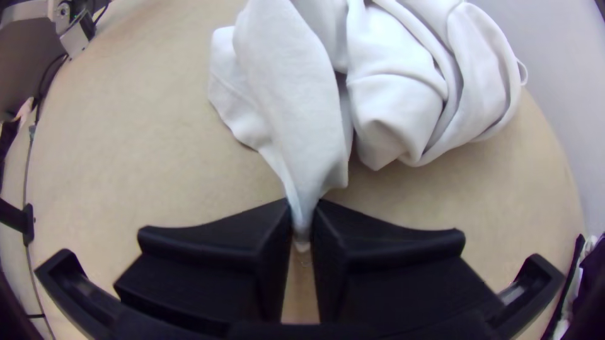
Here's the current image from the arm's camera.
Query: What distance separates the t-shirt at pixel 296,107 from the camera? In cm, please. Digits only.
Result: 8.8
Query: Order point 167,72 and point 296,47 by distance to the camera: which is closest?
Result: point 296,47
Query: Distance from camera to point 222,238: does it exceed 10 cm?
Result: No
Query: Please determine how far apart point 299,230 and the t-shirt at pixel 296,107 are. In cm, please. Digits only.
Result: 5.2
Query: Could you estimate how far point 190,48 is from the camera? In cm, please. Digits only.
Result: 17.8
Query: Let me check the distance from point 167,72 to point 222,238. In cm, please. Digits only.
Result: 18.0
